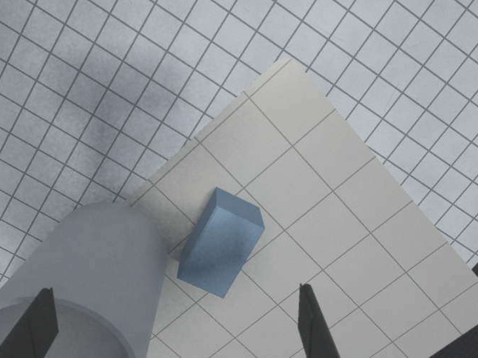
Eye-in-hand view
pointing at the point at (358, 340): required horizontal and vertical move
Right by 12.7 centimeters, down by 12.9 centimeters

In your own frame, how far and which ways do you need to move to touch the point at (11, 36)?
Left by 11.4 centimeters, up by 10.1 centimeters, forward by 13.5 centimeters

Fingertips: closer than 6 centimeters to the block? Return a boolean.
False

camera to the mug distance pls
19.4 centimeters

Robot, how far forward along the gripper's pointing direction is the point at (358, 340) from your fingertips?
13.7 centimeters

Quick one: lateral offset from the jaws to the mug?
Left by 4.8 centimeters

